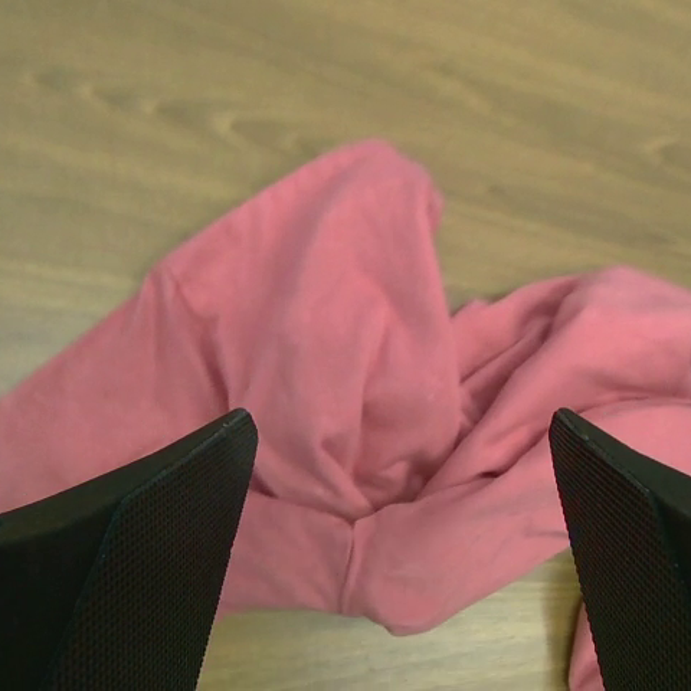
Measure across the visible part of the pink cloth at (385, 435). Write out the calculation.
True size ≈ 21.9 cm
Opposite edges: (309, 165), (438, 622)
Size in pixels = √((438 − 309)² + (622 − 165)²) = 475 px
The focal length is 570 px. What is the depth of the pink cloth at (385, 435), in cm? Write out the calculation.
Distance = focal length × true size / size in pixels = 570 × 21.9 / 475 = 26.3 cm
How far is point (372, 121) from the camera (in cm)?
32.4
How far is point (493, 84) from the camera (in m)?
0.36
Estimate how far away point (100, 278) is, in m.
0.25
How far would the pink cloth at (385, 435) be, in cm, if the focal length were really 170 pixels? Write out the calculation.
Distance = focal length × true size / size in pixels = 170 × 21.9 / 475 = 7.8 cm
